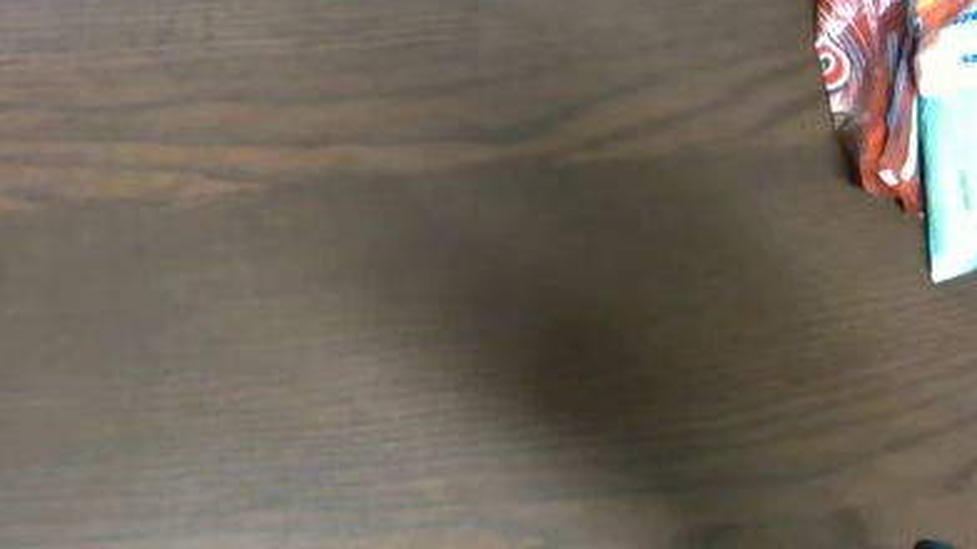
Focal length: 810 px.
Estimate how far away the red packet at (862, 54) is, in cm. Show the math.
Real span ~ 4.4 cm
Opposite edges: (818, 55), (908, 54)
Span in pixels = sqrt((908 - 818)**2 + (55 - 54)**2) = 90 px
Distance from the camera = focal length * real span / span in pixels = 810 * 4.4 / 90 = 39.6 cm
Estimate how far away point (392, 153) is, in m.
0.396
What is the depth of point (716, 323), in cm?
37.2
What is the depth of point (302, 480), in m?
0.341
